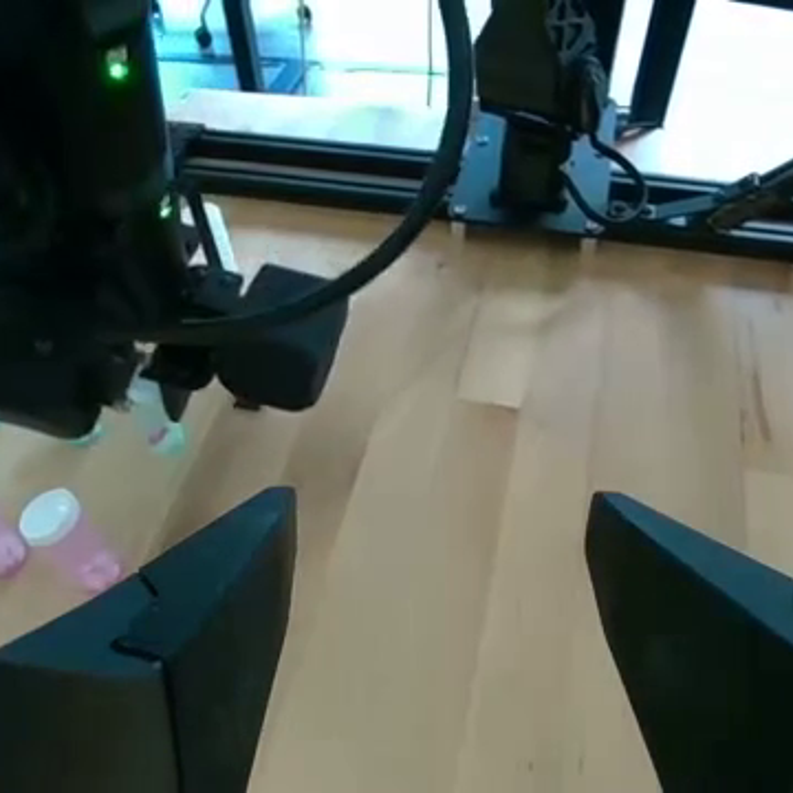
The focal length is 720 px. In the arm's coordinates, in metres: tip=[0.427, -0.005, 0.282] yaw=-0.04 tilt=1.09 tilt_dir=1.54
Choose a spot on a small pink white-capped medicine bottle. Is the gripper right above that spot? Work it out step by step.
Small pink white-capped medicine bottle: at (62, 538)
Where the gripper would land: below the picture
Gap right in the picture ~ -0.159 m
Gap up in the picture ~ 0.112 m
Picture right, in the arm's axes = (cos(yaw), sin(yaw)) = (cos(-0.04), sin(-0.04)) = (0.999, -0.040)
Picture up, in the arm's axes = (-sin(yaw), cos(yaw)) = (0.040, 0.999)
Move = gap right * picture right + gap up * picture up = -0.159 * (0.999, -0.040) + 0.112 * (0.040, 0.999) = (-0.154, 0.118) m
Target = tip + move = (0.427, -0.005) + (-0.154, 0.118) = (0.273, 0.113) m
Length of the move = sqrt((-0.154)**2 + 0.118**2) = 0.194 m
Lined up (within 0.02 m)? 0.194 >= 0.02, so no
